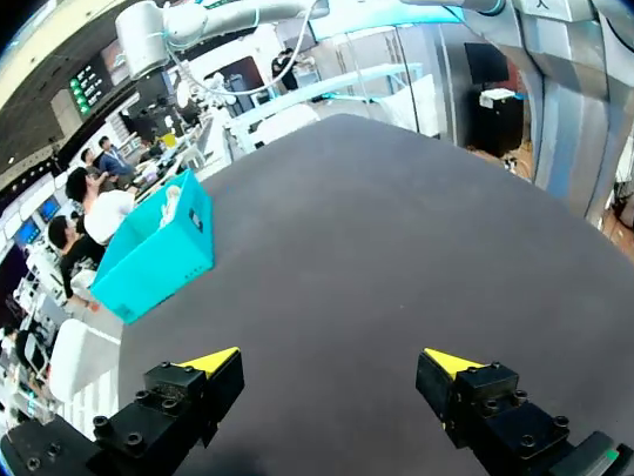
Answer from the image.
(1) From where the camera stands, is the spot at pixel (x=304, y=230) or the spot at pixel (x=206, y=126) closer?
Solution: the spot at pixel (x=304, y=230)
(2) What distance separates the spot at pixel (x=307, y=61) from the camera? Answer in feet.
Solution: 15.6 feet
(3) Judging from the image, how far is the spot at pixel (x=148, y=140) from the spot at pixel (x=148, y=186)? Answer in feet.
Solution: 13.1 feet
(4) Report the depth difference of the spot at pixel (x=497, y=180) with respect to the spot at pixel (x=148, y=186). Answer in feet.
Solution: -4.6 feet
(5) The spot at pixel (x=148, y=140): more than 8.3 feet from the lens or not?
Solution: yes
